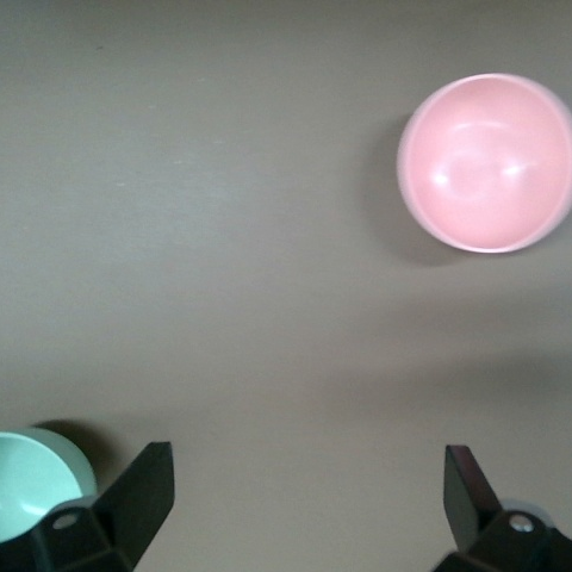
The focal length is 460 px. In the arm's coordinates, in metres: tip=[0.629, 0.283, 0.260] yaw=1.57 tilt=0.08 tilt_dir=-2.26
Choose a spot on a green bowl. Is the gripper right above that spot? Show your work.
Green bowl: pixel (19, 473)
Going straight down, the gripper lands at: (347, 333)
Error right in the image ≈ -0.324 m
Error up in the image ≈ -0.138 m
Image right, in the arm's axes = (cos(yaw), sin(yaw)) = (cos(1.57), sin(1.57)) = (0.001, 1.000)
Image up, in the arm's axes = (-sin(yaw), cos(yaw)) = (-1.000, 0.001)
Move = error right · image right + error up · image up = -0.324 · (0.001, 1.000) + (-0.138) · (-1.000, 0.001) = (0.138, -0.324) m
Goal = tip + move = (0.629, 0.283) + (0.138, -0.324) = (0.767, -0.041) m
Distance to move = √(0.138² + (-0.324)²) = 0.352 m
Lined up (within 0.02 m)? 0.352 ≥ 0.02, so no
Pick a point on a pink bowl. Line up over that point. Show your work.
Pink bowl: pixel (492, 155)
Going straight down, the gripper lands at: (347, 333)
Error right in the image ≈ 0.128 m
Error up in the image ≈ 0.158 m
Image right, in the arm's axes = (cos(yaw), sin(yaw)) = (cos(1.57), sin(1.57)) = (0.001, 1.000)
Image up, in the arm's axes = (-sin(yaw), cos(yaw)) = (-1.000, 0.001)
Move = error right · image right + error up · image up = 0.128 · (0.001, 1.000) + 0.158 · (-1.000, 0.001) = (-0.158, 0.128) m
Goal = tip + move = (0.629, 0.283) + (-0.158, 0.128) = (0.471, 0.411) m
Distance to move = √((-0.158)² + 0.128²) = 0.203 m
Lined up before moving (within 0.02 m)? 0.203 ≥ 0.02, so no
